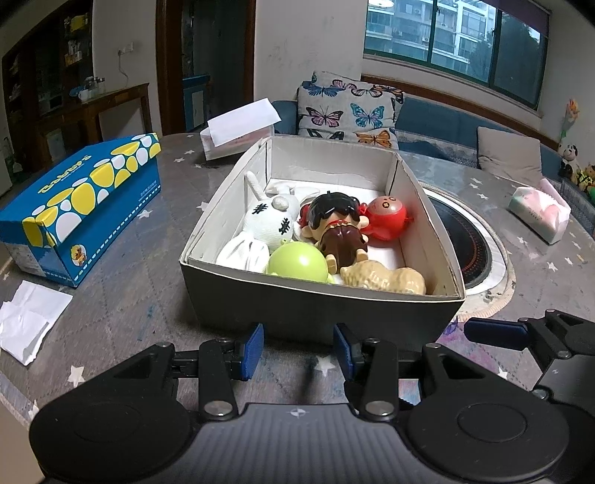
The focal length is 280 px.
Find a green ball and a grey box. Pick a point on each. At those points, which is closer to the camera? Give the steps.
Green ball: pixel (298, 263), depth ≈ 21.1 cm
Grey box: pixel (320, 309), depth ≈ 17.0 cm
Comparison: 17.0 < 21.1
Answer: grey box
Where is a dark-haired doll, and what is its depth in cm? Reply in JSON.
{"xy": [337, 227], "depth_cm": 24.2}
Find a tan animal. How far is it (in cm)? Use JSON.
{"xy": [383, 279], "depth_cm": 21.2}
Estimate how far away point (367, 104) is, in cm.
145.7
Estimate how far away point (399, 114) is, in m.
1.641
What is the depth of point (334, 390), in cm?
18.2
